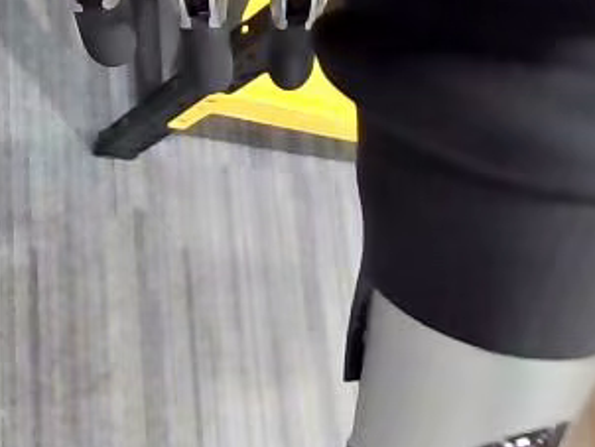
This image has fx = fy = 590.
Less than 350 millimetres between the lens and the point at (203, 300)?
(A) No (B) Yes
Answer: A
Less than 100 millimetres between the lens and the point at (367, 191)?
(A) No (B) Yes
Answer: B
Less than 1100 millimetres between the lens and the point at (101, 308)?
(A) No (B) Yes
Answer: B
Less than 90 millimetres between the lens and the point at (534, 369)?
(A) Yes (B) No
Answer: A
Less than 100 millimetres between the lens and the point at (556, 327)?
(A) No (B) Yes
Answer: B
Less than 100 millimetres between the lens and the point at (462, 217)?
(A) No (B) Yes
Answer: B
